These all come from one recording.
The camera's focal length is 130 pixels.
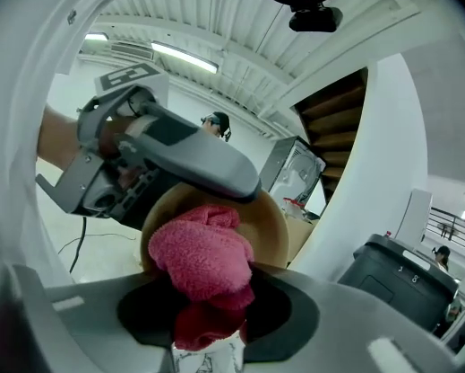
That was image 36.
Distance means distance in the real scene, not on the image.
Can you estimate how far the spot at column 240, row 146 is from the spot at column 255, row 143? 0.39 m.
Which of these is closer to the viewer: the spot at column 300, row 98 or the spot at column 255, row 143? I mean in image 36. The spot at column 300, row 98.
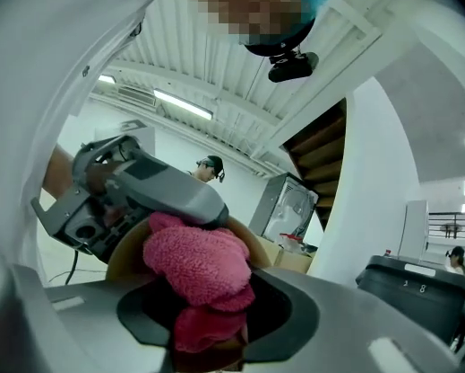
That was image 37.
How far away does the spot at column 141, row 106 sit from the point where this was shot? 2.83 m.
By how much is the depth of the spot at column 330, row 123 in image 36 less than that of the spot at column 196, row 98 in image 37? 0.73 m.
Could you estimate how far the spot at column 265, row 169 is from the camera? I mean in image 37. 3.34 m.
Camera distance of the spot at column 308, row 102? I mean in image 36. 1.85 m.
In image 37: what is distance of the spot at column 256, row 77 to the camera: 1.54 m.
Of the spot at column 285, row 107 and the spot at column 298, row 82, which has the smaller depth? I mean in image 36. The spot at column 298, row 82.
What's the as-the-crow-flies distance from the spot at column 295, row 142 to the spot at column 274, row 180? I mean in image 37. 0.93 m.
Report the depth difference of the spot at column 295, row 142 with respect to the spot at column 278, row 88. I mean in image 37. 0.67 m.
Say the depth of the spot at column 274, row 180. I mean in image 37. 1.86 m.
